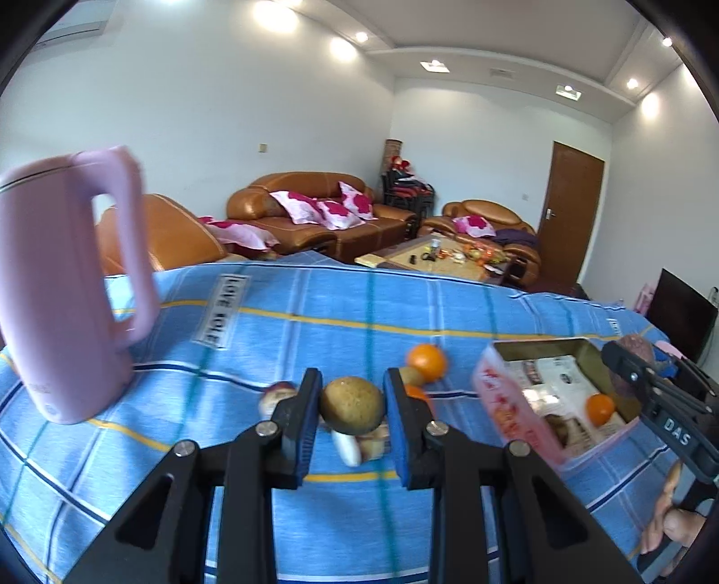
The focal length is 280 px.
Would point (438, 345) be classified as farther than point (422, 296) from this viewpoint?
No

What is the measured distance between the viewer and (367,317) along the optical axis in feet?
0.955

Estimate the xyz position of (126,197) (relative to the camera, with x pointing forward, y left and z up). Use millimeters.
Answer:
(130, 154, 75)

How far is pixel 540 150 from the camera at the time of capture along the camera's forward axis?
2760 mm

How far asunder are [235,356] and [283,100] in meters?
2.847

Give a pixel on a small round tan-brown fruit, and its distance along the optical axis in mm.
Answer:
[352, 407], 100 mm

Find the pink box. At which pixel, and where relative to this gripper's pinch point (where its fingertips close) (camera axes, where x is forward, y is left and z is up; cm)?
(508, 413), offset (6.5, -13.5, -5.7)

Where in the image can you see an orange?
[600,409]

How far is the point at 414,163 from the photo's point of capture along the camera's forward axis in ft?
12.522

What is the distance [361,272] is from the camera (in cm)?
32.8

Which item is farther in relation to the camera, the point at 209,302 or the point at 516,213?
the point at 516,213

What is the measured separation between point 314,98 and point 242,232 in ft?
7.352

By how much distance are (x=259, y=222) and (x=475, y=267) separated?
1.602 m

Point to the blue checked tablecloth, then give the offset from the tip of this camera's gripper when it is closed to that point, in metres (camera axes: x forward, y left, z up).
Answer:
(315,324), offset (0.144, 0.036, 0.018)

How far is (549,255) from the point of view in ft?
10.618

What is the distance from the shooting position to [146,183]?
4.700ft

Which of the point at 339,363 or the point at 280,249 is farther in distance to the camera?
the point at 280,249

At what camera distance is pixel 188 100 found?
137.2cm

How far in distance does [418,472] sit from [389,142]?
15.377ft

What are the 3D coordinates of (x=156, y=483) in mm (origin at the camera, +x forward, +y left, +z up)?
(49, 53, -47)

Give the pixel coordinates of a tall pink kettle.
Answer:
(63, 288)

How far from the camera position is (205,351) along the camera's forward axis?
230mm
